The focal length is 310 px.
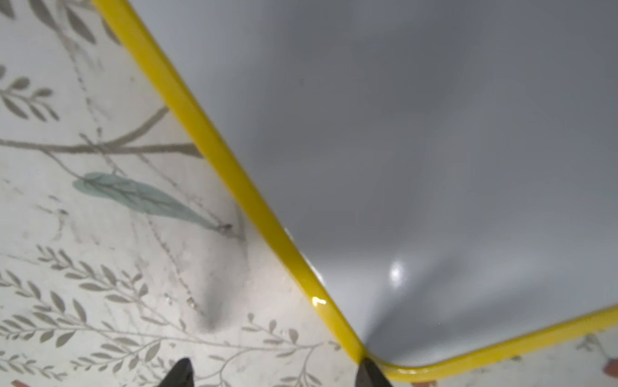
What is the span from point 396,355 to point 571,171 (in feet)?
0.213

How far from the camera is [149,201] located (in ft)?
0.254

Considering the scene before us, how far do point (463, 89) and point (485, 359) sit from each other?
0.254 feet

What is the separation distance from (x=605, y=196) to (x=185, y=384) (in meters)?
0.111

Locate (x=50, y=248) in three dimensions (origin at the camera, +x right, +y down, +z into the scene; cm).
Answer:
(-7.7, 1.5, 8.4)

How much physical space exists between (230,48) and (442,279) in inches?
2.96

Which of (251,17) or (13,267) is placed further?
(13,267)

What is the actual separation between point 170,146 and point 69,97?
25 millimetres

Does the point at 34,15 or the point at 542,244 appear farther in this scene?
the point at 542,244

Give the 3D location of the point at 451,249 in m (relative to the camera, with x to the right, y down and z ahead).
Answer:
(0.036, 0.013, 0.083)

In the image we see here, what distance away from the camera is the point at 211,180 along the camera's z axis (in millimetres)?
75

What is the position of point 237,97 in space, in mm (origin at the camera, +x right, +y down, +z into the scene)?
(-16, -20, 67)

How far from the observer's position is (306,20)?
0.201 feet

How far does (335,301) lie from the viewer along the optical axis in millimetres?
91

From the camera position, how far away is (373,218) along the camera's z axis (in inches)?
3.11

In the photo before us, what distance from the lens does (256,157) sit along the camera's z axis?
7.3cm

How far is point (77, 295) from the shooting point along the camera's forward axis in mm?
91

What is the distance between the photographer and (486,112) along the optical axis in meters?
0.068

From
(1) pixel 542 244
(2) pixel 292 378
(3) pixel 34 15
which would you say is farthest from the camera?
(2) pixel 292 378

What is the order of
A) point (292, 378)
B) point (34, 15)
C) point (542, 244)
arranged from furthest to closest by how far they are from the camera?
point (292, 378) → point (542, 244) → point (34, 15)

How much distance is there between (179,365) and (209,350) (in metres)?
0.016

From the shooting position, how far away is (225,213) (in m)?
0.079

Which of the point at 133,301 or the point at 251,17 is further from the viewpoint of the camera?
the point at 133,301
